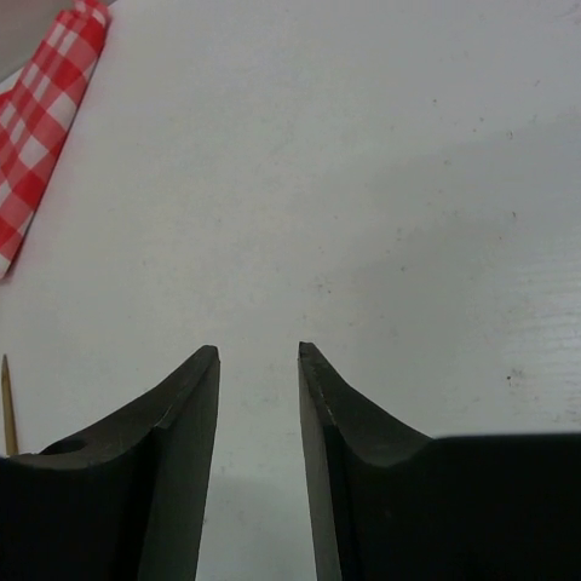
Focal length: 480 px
Question: Need depth of the gold knife from the camera. A rough figure will do.
Answer: It's roughly 44 cm from the lens.

Question: Say whether the arm needs to shift left or right to align with the gold knife.
Answer: I'd say left.

